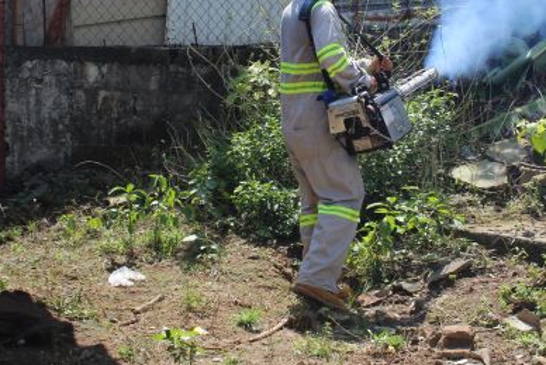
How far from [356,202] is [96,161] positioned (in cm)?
356

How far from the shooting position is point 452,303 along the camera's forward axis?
265 inches

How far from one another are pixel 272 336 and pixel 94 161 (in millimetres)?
3803

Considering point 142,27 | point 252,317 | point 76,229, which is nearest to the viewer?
point 252,317

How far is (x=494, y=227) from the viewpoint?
768 cm

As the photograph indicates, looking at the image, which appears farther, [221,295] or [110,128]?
[110,128]

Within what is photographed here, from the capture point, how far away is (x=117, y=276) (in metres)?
7.35

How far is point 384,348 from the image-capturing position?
5887 mm

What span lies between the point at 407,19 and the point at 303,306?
3.78 metres

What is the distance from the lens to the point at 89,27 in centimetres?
996

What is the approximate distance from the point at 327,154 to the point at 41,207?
3.30 meters

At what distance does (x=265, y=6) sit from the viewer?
10258mm

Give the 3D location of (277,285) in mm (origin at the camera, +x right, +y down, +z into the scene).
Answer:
(36, 684, 7298)

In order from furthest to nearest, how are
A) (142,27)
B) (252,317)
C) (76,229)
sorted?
(142,27) → (76,229) → (252,317)

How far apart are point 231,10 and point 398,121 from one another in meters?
3.96

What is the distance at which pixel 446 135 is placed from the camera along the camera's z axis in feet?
28.5

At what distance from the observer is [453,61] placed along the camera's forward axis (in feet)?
31.5

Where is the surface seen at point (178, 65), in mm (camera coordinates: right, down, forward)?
(-857, -1059, 9845)

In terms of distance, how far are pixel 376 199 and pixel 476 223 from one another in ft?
2.57

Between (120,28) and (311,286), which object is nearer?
(311,286)

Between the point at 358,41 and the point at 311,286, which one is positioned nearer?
the point at 311,286

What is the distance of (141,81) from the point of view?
972 cm

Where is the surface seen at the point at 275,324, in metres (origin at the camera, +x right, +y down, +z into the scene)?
(0.02, 0.84, 6.48)
